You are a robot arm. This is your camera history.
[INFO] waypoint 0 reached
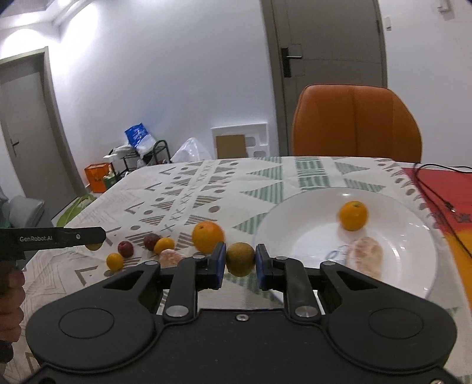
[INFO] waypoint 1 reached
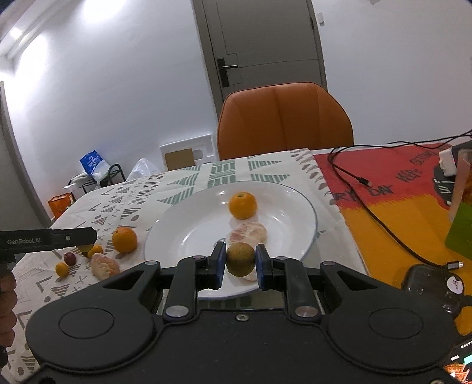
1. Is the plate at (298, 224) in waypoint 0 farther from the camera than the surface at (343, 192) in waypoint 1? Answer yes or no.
no
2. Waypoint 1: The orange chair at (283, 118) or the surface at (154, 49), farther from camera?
surface at (154, 49)
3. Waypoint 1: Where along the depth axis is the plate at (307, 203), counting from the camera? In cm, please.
25.5
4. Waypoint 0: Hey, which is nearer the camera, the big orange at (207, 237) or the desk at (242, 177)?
big orange
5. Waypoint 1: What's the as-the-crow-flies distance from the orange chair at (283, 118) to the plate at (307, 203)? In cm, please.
57.3
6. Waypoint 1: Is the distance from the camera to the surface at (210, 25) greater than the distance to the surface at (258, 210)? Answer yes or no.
yes
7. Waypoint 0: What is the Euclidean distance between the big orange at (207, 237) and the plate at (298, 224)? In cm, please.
11.3
